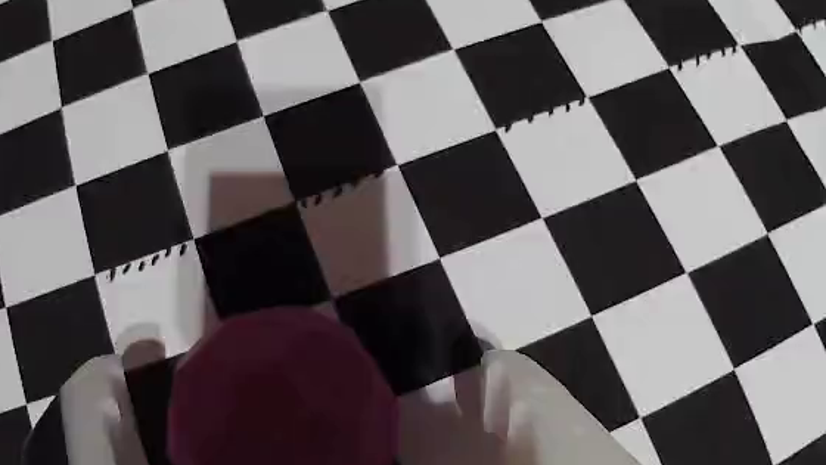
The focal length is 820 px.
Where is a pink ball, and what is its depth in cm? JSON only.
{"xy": [283, 418], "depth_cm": 10.2}
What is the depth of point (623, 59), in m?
0.159
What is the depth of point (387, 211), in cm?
14.6
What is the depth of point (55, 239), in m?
0.143
